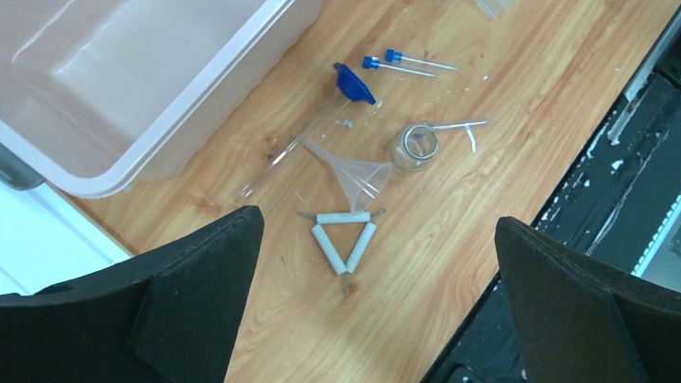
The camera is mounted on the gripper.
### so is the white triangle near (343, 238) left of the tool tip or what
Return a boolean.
True

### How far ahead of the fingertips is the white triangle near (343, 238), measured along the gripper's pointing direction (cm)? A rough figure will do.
Approximately 13 centimetres.

